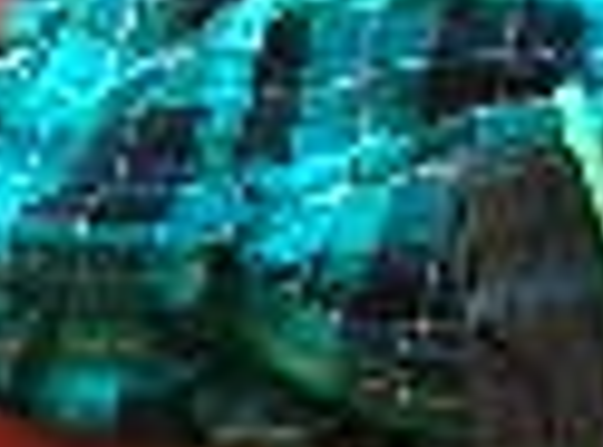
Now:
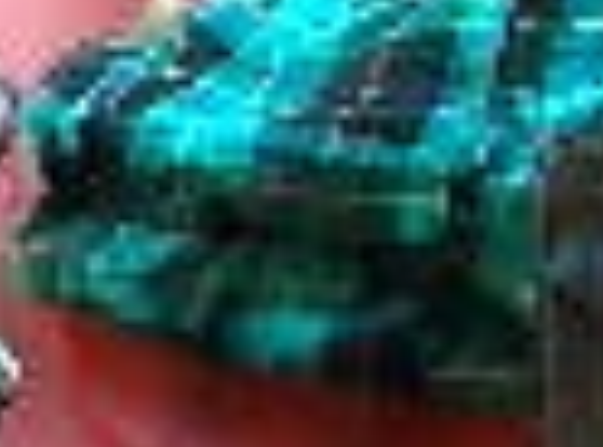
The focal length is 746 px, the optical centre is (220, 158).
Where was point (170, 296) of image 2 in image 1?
out of view
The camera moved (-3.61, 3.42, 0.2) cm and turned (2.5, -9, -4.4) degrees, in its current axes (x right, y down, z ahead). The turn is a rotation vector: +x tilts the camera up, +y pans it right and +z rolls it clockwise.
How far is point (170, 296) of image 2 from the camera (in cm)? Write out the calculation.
In image 1: out of view, so can't triangulate
Depth by eye ≈ 29.2 cm
